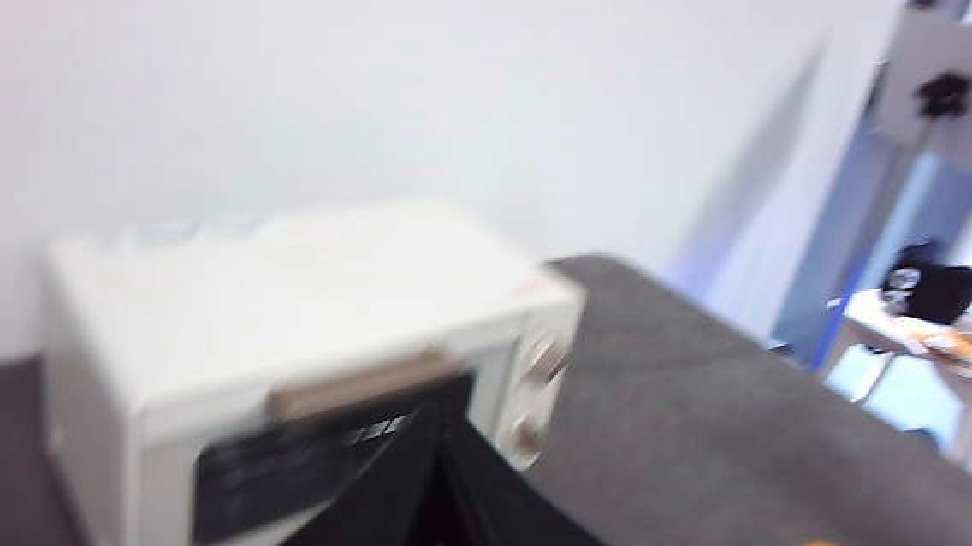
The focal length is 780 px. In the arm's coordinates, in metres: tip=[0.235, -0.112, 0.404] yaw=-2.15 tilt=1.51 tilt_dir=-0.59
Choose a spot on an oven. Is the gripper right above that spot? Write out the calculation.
Oven: at (290, 360)
Going straight down, the gripper lands: below the picture
Error right in the picture ≈ -0.066 m
Error up in the picture ≈ 0.314 m
Picture right, in the arm's axes = (cos(yaw), sin(yaw)) = (cos(-2.15), sin(-2.15)) = (-0.547, -0.837)
Picture up, in the arm's axes = (-sin(yaw), cos(yaw)) = (0.837, -0.547)
Move = error right · picture right + error up · picture up = -0.066 · (-0.547, -0.837) + 0.314 · (0.837, -0.547) = (0.299, -0.117) m
Goal = tip + move = (0.235, -0.112) + (0.299, -0.117) = (0.534, -0.229) m
Length of the move = √(0.299² + (-0.117)²) = 0.321 m
Lined up (within 0.02 m)? 0.321 ≥ 0.02, so no
